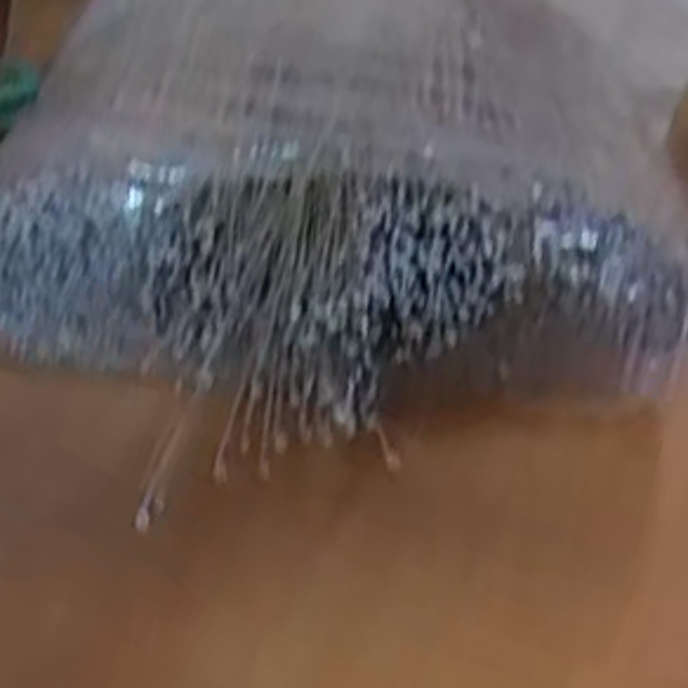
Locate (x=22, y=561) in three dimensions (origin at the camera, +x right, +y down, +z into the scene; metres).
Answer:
(-0.083, 0.056, 0.338)

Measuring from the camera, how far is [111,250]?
383 mm

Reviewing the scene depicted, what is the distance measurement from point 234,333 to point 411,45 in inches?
5.25

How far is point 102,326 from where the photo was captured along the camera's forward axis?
39.9cm

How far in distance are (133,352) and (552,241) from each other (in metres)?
0.126

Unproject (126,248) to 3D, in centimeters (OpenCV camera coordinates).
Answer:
(-6.2, -2.7, 38.2)

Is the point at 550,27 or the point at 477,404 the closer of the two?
the point at 477,404

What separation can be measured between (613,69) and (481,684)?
0.363 meters

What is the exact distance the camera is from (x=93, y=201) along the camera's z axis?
38.0 cm

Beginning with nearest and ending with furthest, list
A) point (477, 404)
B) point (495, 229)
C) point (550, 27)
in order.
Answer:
point (495, 229)
point (477, 404)
point (550, 27)

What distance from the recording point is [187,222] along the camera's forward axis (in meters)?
0.379

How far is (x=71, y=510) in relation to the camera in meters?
0.352

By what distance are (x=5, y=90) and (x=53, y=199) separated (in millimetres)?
210

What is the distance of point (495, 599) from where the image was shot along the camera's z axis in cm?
34.5

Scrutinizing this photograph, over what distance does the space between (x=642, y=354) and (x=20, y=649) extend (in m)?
0.196

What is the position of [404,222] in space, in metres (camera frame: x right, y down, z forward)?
(0.015, -0.031, 0.359)

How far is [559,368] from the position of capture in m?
0.412

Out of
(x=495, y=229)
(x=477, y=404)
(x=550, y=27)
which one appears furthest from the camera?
(x=550, y=27)

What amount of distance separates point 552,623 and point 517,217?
108 millimetres

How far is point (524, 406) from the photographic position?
1.352 feet

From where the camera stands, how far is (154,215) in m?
0.373
